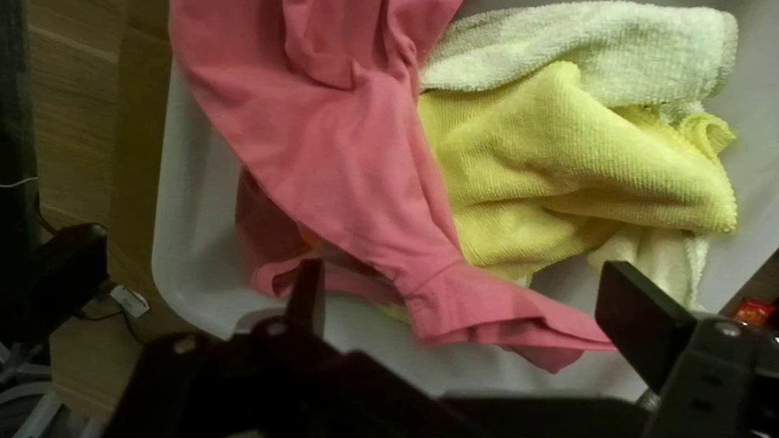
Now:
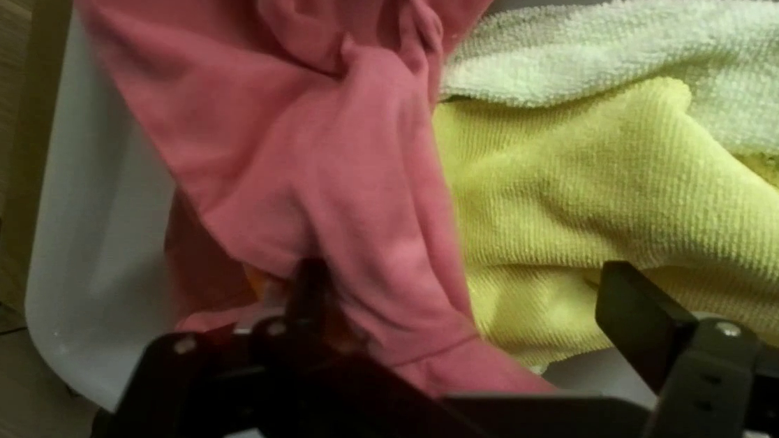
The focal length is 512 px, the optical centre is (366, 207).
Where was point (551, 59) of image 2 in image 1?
[489, 57]
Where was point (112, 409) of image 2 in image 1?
[217, 333]
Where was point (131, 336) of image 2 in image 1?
[222, 284]
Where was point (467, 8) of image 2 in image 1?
[430, 31]
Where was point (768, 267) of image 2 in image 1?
[634, 180]
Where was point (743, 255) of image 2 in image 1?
[617, 173]
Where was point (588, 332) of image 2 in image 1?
[545, 245]
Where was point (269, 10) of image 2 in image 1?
[294, 52]
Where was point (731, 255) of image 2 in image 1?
[611, 174]
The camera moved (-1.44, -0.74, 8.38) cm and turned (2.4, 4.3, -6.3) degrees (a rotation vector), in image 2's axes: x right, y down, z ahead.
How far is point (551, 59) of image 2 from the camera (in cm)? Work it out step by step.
In image 1: (489, 57)
Lens distortion: small
Corrected for the turn = (489, 57) rotated by (-2.4, -4.3, 6.3) degrees = (462, 94)
Disparity in x = 462 − 551 = -89 px
Pixels from centre = 462 − 366 = 96 px
Depth = (focal length × move right − pixels from centre × move ahead) ÷ disparity = (512 × (-1.44) − 96 × 8.38) ÷ (-89) = (-737.28 − 804.48) ÷ (-89) = -1541.76 ÷ (-89) = 17.3 cm
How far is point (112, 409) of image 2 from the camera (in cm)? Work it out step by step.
In image 1: (217, 333)
Lens distortion: small
Corrected for the turn = (217, 333) rotated by (-2.4, -4.3, 6.3) degrees = (158, 340)
Disparity in y = 340 − 409 = -69 px
Pixels from centre = 340 − 207 = 133 px
Depth = (focal length × move down − pixels from centre × move ahead) ÷ disparity = (512 × (-0.74) − 133 × 8.38) ÷ (-69) = (-378.88 − 1114.54) ÷ (-69) = -1493.42 ÷ (-69) = 21.6 cm
